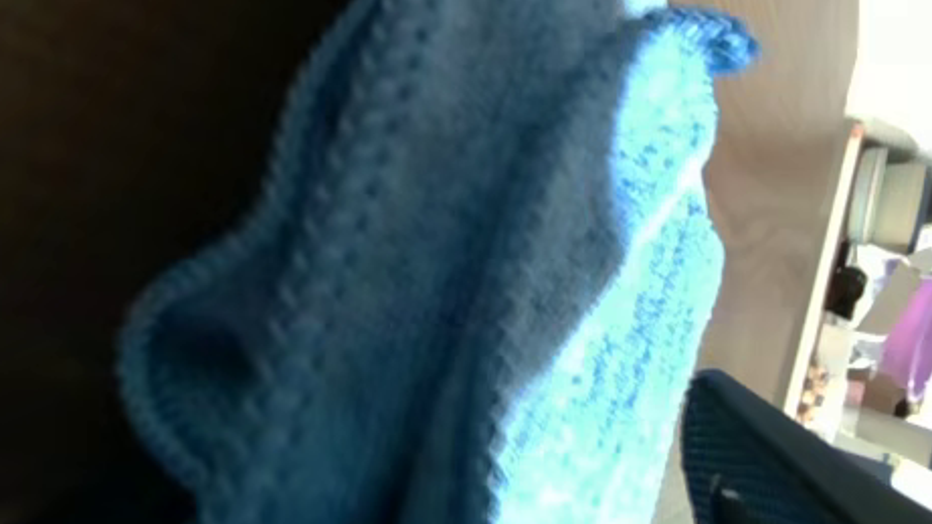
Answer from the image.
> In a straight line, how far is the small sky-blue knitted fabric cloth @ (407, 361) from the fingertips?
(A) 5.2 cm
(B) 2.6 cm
B
